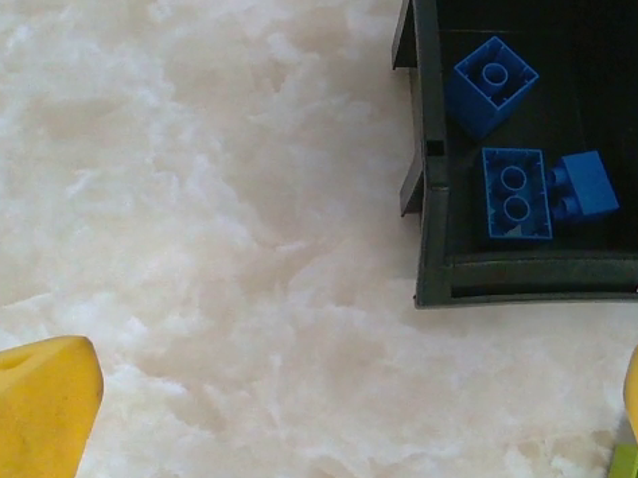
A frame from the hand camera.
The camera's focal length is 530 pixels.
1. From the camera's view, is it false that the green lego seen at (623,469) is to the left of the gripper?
yes
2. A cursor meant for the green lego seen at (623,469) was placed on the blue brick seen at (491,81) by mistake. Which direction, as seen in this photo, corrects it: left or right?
right
